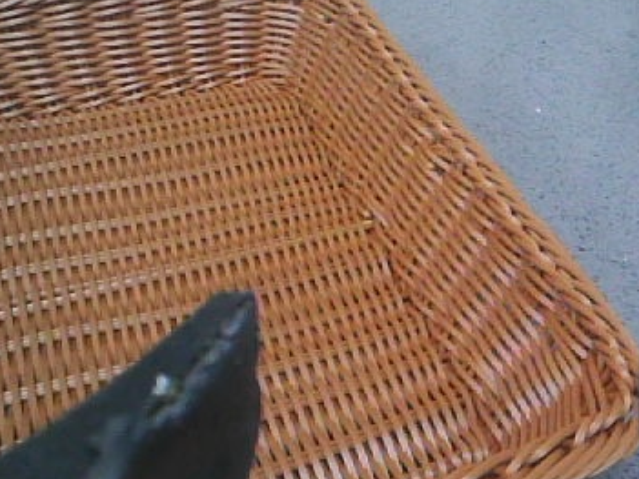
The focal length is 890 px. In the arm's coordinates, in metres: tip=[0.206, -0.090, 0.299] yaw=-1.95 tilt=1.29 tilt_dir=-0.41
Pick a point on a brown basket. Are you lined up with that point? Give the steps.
Brown basket: at (102, 152)
Where the gripper would land if lowered vertically: below the image
Error right in the image ≈ -0.132 m
Error up in the image ≈ 0.262 m
Image right, in the arm's axes = (cos(yaw), sin(yaw)) = (cos(-1.95), sin(-1.95)) = (-0.370, -0.929)
Image up, in the arm's axes = (-sin(yaw), cos(yaw)) = (0.929, -0.370)
Move = error right × image right + error up × image up = -0.132 × (-0.370, -0.929) + 0.262 × (0.929, -0.370) = (0.292, 0.026) m
Target = tip + move = (0.206, -0.090) + (0.292, 0.026) = (0.498, -0.064) m
Distance to move = √(0.292² + 0.026²) = 0.293 m
Lined up (within 0.02 m)? 0.293 ≥ 0.02, so no
